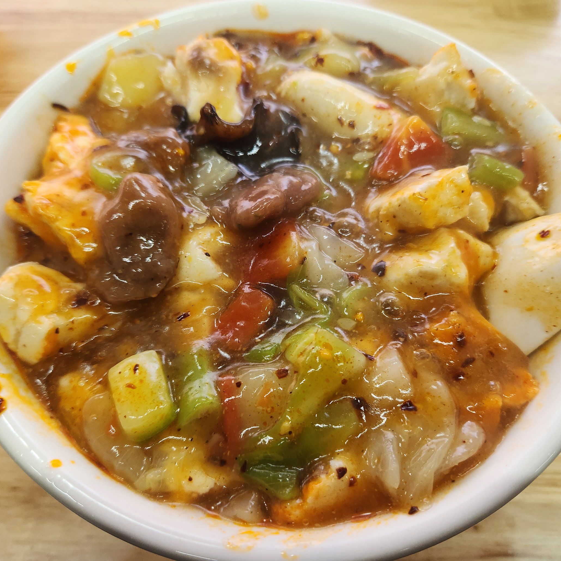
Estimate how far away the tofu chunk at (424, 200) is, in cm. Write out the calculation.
Edge pixels: (365, 211), (472, 191)
Physical size ≈ 3.5 cm
Size in the image = √((472 − 365)² + (211 − 191)²) = 109 px
Focal length ≈ 500 px
Depth = focal length × physical size / size in the image = 500 × 3.5 / 109 = 16.1 cm
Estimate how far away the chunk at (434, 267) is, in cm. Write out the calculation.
Edge pixels: (371, 266), (495, 258)
Physical size ≈ 3.8 cm
Size in the image = √((495 − 371)² + (266 − 258)²) = 124 px
Depth = focal length × physical size / size in the image = 500 × 3.8 / 124 = 15.3 cm
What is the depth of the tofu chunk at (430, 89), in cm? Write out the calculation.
Edge pixels: (397, 95), (455, 45)
Physical size ≈ 2.8 cm
Size in the image = √((455 − 397)² + (95 − 45)²) = 77 px
Depth = focal length × physical size / size in the image = 500 × 2.8 / 77 = 18.2 cm
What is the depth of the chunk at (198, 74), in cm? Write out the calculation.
Edge pixels: (197, 38), (197, 122)
Physical size ≈ 3.1 cm
Size in the image = 122 − 38 = 84 px
Depth = focal length × physical size / size in the image = 500 × 3.1 / 84 = 18.5 cm
